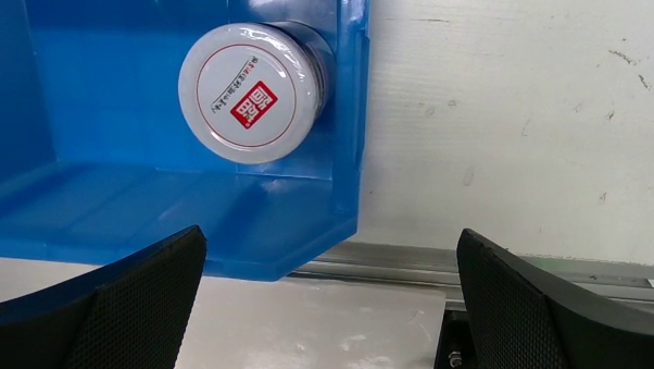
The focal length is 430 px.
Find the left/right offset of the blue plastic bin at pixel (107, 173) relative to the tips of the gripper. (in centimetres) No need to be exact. left: 16
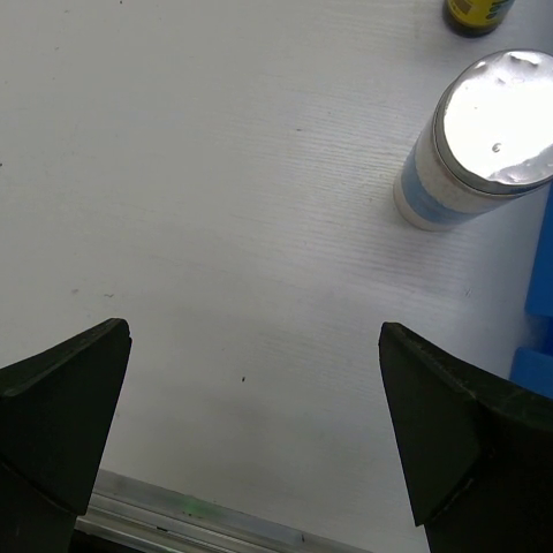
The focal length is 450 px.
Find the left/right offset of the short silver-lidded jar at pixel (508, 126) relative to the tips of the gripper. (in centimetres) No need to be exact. right: 10
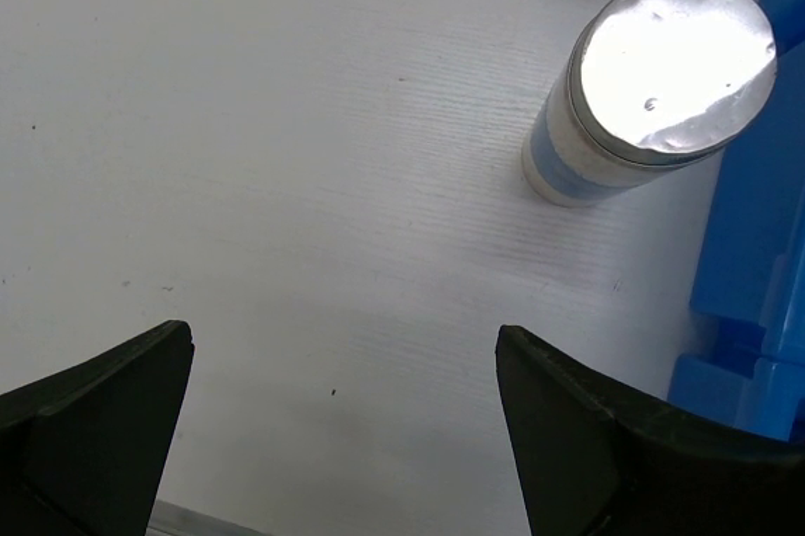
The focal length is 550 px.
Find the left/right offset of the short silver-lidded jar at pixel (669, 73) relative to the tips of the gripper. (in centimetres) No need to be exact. right: 10
